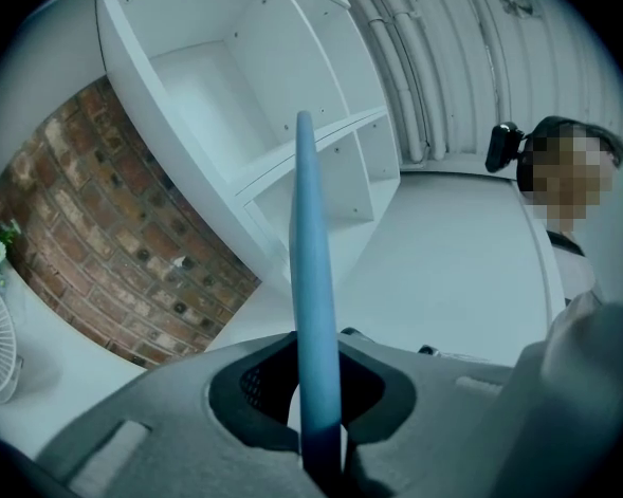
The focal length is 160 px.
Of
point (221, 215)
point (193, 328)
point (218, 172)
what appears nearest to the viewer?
point (218, 172)

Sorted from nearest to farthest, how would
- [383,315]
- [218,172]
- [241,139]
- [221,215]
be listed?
[218,172]
[221,215]
[241,139]
[383,315]

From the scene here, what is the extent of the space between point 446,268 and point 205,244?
3.077 feet

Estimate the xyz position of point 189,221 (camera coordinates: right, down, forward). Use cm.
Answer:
(-32.5, -7.6, 36.6)

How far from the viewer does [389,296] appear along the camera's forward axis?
2.061ft

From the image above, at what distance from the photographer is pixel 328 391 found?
0.200ft

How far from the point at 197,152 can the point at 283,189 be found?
37.8cm

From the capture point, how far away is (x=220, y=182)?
15.4cm

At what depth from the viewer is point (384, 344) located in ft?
1.66

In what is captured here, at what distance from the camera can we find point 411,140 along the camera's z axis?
2.881ft

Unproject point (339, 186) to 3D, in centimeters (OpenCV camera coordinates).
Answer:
(8.1, -18.5, 45.2)

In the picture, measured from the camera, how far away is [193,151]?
125mm

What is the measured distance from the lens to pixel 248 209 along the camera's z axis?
0.605 ft

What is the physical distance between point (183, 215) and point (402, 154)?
139.1 cm

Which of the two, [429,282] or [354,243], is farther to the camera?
[429,282]

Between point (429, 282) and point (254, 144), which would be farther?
point (429, 282)

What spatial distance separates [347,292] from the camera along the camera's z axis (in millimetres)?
727

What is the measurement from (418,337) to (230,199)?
682 mm

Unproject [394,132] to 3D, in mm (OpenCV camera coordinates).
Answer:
(592, -846, 937)

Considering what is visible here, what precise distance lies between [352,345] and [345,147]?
408 mm

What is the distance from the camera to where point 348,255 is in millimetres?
420

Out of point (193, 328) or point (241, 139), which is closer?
point (241, 139)

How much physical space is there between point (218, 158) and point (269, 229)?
0.968 ft
